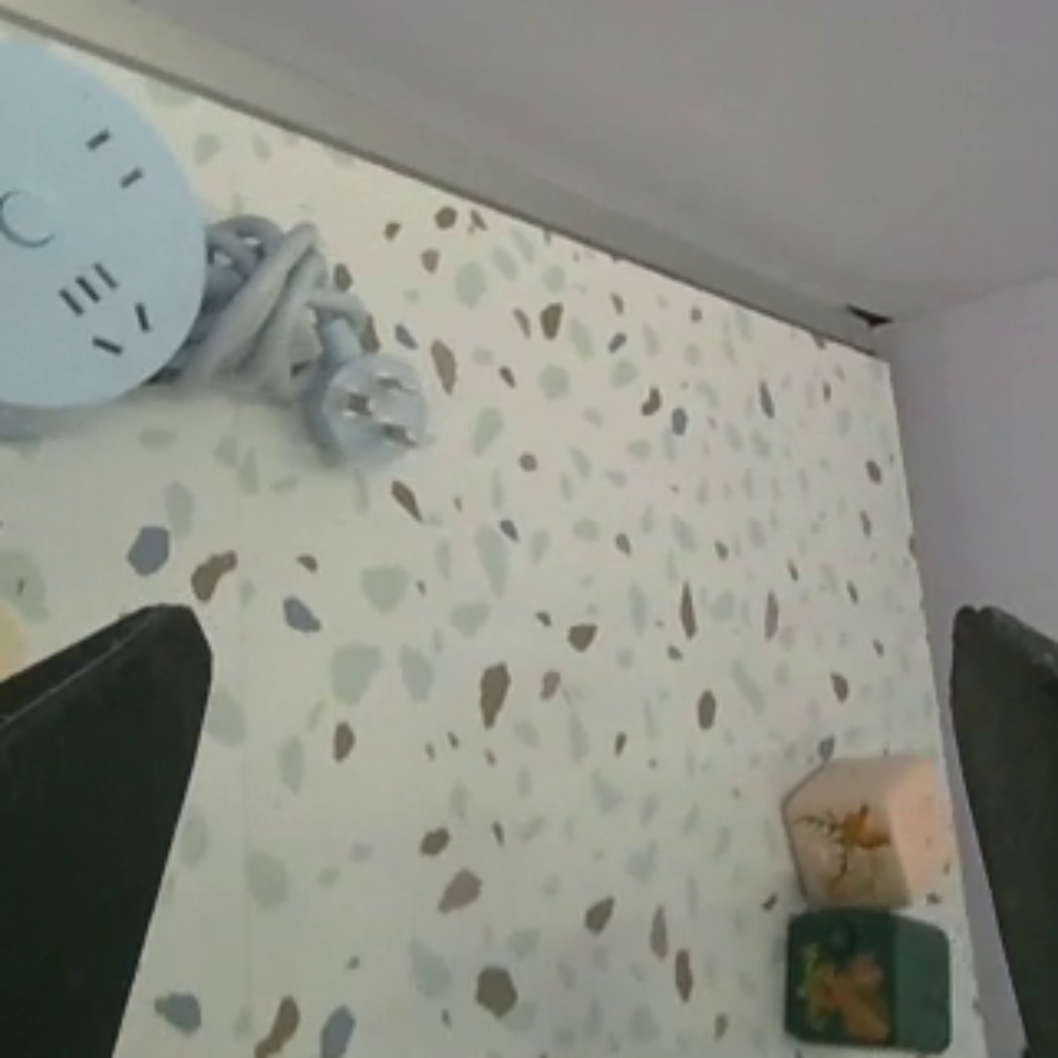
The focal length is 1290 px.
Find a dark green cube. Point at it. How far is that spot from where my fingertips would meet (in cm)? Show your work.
Where the fingertips would meet: at (572, 638), depth ~ 14.8 cm
Dark green cube: at (868, 973), depth ~ 56.2 cm
Ahead = object depth - fingertip depth = 56.2 - 14.8 = 41.4 cm
Right of the fingertips ~ 10.7 cm
Down from the fingertips ~ 21.6 cm
Distance = sqrt(ahead**2 + right**2 + down**2) = sqrt(41.4**2 + 10.7**2 + 21.6**2) = 47.9 cm
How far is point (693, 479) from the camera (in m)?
0.617
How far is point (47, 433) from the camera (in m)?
0.346
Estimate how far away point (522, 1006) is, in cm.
45.1
